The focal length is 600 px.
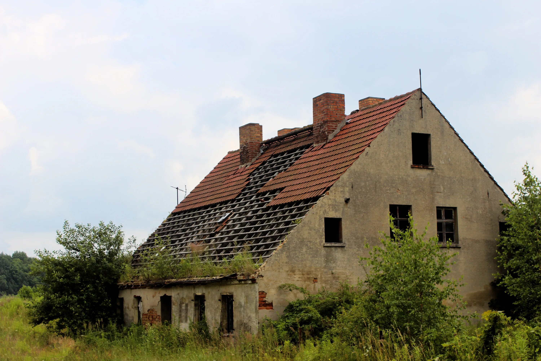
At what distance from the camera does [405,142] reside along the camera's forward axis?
18844 millimetres

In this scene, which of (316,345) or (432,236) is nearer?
(316,345)

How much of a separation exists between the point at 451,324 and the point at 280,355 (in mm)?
3881

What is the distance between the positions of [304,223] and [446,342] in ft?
19.2

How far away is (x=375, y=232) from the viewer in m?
18.0

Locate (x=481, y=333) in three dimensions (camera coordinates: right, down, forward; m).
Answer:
(4.14, 3.00, 11.80)

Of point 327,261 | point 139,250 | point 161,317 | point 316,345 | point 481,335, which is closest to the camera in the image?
point 481,335

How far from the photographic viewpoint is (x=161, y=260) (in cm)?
2067

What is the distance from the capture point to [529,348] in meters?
10.6

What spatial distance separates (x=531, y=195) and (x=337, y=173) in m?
6.02

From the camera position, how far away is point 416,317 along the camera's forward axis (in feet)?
41.5

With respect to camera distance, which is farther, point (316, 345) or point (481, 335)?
point (316, 345)

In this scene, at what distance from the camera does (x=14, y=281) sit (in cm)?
7875

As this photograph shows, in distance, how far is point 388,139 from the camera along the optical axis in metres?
18.5

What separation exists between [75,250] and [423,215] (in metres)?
13.3

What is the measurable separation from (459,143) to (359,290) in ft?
23.6

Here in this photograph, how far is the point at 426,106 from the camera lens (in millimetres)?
19266

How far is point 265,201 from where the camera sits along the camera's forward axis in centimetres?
2012

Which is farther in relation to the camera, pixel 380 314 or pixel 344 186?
pixel 344 186

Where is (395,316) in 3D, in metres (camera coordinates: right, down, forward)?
(2.62, 2.83, 12.57)

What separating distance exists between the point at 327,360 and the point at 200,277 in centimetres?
638

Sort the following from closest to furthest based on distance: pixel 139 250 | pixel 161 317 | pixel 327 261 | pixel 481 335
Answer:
pixel 481 335 → pixel 327 261 → pixel 161 317 → pixel 139 250

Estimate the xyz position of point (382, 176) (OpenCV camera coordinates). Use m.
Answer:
(3.40, -0.12, 18.30)
